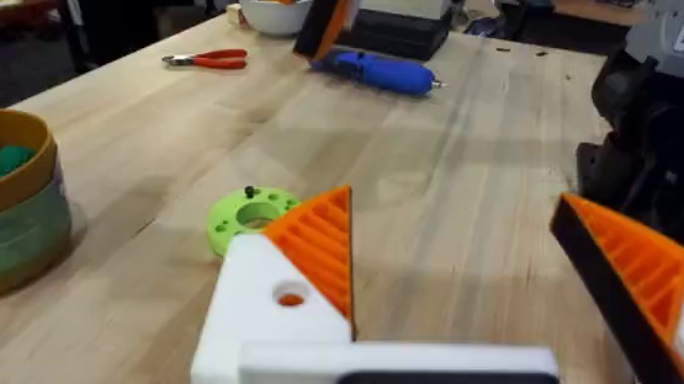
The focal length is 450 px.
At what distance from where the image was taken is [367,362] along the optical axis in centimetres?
10.1

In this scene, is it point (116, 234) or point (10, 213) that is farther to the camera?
point (116, 234)

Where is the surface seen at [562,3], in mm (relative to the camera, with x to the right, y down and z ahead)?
(803, -689, 1614)

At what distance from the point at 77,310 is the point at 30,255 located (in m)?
0.056

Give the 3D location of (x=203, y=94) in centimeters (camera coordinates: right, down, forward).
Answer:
(-19.8, -14.1, 64.4)

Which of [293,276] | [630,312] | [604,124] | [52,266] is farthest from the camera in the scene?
[604,124]

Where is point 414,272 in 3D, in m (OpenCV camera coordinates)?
(0.062, 0.069, 0.384)

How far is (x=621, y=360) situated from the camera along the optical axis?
12.79 inches

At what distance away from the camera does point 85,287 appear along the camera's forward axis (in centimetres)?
35.8

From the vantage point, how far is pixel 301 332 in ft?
0.395

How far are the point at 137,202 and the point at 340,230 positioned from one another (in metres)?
0.343

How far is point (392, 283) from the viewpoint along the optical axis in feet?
1.223

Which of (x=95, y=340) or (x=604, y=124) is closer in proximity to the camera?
(x=95, y=340)

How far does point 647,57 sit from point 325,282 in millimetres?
375

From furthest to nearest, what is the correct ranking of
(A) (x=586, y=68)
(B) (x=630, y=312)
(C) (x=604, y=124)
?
(A) (x=586, y=68) → (C) (x=604, y=124) → (B) (x=630, y=312)

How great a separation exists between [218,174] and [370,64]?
0.992 feet

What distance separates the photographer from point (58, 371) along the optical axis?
30.1 cm

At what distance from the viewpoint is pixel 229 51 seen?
2.460 ft

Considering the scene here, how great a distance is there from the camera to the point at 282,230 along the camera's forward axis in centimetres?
16.3

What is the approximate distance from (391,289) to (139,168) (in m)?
0.307

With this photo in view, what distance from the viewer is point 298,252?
6.06 inches

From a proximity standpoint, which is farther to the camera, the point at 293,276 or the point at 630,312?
the point at 630,312

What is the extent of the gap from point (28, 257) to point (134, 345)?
4.42 inches
